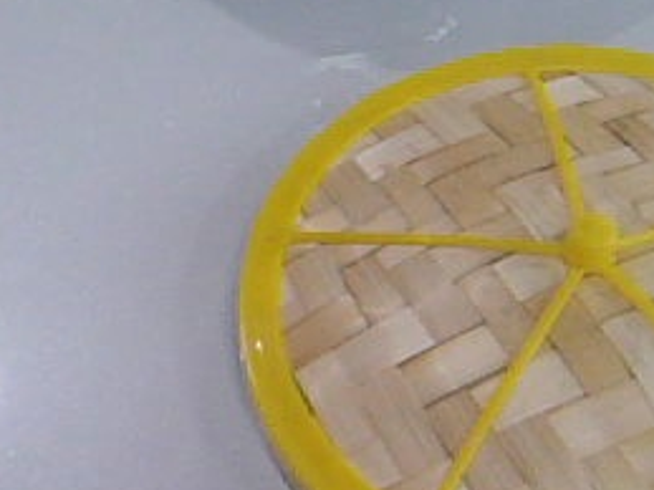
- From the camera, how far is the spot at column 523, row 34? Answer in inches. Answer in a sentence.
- Along the camera's viewing axis, the spot at column 523, row 34 is 20.5 inches out.
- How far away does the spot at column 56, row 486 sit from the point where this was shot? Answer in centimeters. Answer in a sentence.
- The distance from the camera to the spot at column 56, row 486 is 40.4 centimeters.
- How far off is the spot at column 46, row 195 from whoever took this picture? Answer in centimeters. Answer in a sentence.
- The distance from the camera to the spot at column 46, row 195 is 47.4 centimeters.
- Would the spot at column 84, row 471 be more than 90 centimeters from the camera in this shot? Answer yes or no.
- no
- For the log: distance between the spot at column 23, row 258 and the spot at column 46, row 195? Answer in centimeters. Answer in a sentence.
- The spot at column 46, row 195 lies at a distance from the spot at column 23, row 258 of about 3.0 centimeters.
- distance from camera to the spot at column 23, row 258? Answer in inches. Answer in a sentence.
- The spot at column 23, row 258 is at a depth of 18.0 inches.
